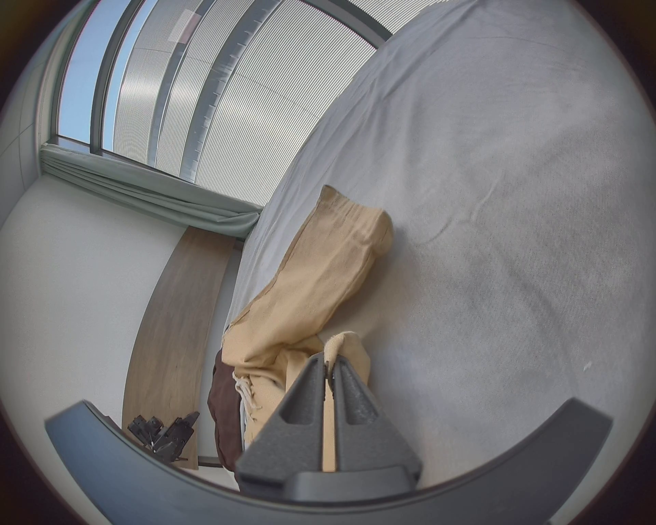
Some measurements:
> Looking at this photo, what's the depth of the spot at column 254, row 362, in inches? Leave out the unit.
9.5
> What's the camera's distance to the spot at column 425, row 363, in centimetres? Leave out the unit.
9.3
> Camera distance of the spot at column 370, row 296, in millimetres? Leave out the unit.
151
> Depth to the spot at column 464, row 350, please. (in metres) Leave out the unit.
0.076
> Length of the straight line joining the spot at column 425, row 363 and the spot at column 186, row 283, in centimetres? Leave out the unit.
123.1
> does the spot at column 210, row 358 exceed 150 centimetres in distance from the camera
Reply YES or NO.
NO
